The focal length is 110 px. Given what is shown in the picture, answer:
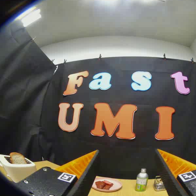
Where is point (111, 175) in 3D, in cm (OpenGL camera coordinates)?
(5.3, -68.0, -62.3)

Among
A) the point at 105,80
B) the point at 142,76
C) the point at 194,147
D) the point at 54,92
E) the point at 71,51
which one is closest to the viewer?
the point at 194,147

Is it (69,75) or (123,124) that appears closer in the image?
(123,124)

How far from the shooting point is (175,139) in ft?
1.904

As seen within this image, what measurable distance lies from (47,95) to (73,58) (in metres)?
0.911

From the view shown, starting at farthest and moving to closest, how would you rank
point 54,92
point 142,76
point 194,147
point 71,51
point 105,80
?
point 71,51 → point 54,92 → point 105,80 → point 142,76 → point 194,147

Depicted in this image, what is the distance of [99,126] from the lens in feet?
2.799

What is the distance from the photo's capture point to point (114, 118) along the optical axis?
83.9 centimetres

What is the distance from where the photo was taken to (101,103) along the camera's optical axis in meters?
0.958

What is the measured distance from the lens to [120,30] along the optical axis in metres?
1.887

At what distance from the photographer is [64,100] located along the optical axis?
1.170 metres

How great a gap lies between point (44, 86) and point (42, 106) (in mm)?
338

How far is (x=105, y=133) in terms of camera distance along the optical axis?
0.810 meters

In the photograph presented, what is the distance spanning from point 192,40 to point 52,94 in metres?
3.024

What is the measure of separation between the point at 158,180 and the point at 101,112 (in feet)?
2.414

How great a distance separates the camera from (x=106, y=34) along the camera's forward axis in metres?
2.065

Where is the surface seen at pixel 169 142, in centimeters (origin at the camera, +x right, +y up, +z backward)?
(50.2, -37.5, -59.1)

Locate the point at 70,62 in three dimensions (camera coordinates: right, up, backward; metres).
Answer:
(-0.468, 0.634, -1.580)

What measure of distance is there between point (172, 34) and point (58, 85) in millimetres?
2475

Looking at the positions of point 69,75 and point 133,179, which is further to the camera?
point 69,75

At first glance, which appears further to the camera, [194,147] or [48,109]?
[48,109]

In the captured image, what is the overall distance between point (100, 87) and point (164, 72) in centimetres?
67.7

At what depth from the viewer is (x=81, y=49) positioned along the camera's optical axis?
192.6 centimetres
